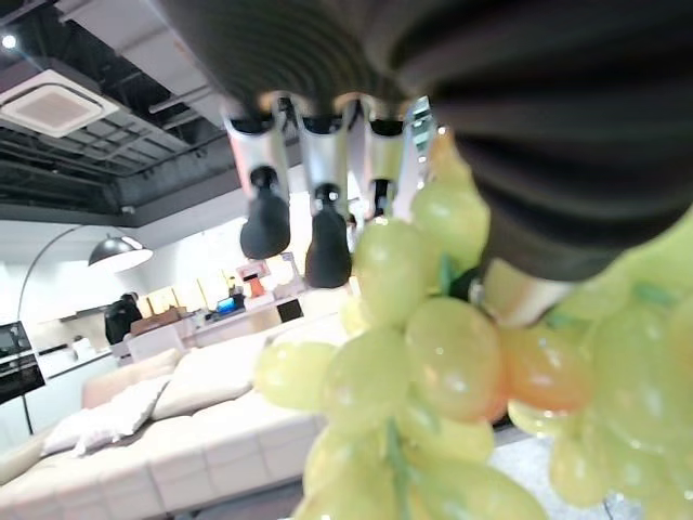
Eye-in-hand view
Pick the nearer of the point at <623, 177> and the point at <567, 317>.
The point at <623, 177>

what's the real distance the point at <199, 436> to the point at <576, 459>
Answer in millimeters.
Approximately 1757 millimetres

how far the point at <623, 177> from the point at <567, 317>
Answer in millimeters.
Approximately 61 millimetres

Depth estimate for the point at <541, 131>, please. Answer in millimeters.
Approximately 50 millimetres

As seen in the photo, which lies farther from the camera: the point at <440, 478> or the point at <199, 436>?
The point at <199, 436>

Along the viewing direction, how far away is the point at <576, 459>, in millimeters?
Approximately 108 millimetres

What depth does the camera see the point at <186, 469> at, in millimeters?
Approximately 1480 millimetres

